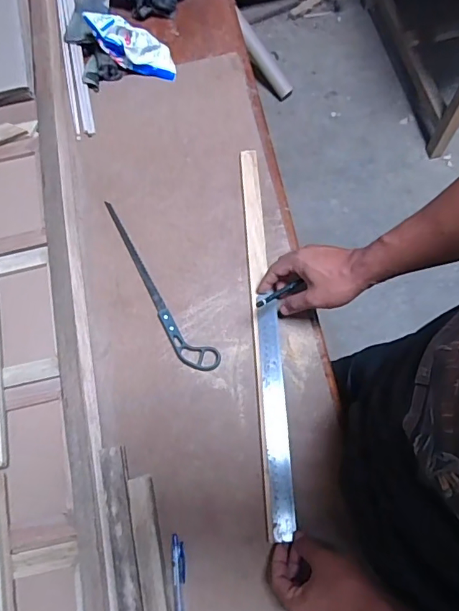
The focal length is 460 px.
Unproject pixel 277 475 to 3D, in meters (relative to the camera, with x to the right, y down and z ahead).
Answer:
(0.061, 0.220, 0.577)

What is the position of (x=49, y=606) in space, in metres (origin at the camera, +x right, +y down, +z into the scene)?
(-0.217, 0.364, 0.536)

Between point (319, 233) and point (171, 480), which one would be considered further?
point (319, 233)

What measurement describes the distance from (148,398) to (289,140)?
4.379 ft

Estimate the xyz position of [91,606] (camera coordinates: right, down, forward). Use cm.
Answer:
(-16.2, 35.3, 51.9)

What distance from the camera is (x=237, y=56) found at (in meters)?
0.844

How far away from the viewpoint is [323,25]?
5.976 ft

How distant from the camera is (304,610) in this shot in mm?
463

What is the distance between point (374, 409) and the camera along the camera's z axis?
0.445m

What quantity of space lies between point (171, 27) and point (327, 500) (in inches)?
34.01

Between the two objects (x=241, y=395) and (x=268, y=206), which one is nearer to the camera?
(x=241, y=395)

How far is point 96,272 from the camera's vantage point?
0.712 meters

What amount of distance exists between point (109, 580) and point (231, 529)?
156 millimetres

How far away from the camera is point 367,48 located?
1.773 meters

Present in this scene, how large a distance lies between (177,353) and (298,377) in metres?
0.174

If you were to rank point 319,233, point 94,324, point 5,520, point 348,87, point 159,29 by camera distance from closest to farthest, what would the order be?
point 5,520 → point 94,324 → point 159,29 → point 319,233 → point 348,87

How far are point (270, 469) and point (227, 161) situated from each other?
0.480 m

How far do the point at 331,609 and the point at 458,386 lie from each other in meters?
0.280

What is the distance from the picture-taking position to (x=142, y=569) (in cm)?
53.8

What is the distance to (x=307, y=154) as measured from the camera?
65.96 inches

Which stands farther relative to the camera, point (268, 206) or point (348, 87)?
point (348, 87)

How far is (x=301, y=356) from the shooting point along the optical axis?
25.12 inches

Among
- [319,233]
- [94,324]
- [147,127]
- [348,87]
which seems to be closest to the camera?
[94,324]
